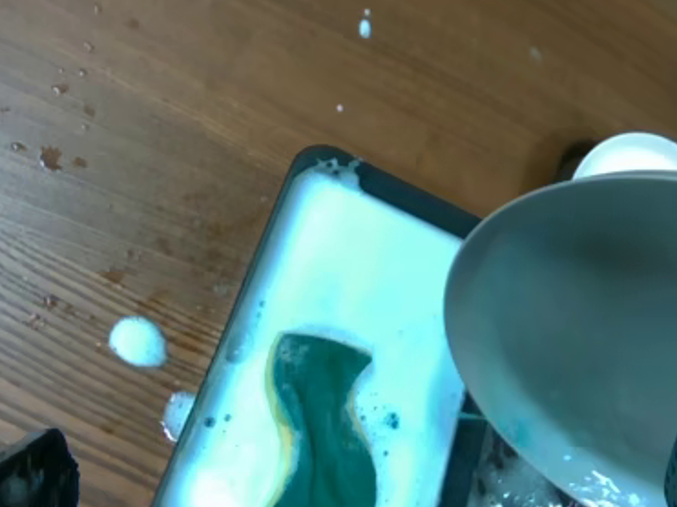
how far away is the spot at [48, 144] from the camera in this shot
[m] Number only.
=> 0.396
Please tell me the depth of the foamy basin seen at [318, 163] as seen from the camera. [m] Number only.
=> 0.442
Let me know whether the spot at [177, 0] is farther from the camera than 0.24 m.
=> yes
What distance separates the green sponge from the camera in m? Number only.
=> 0.390
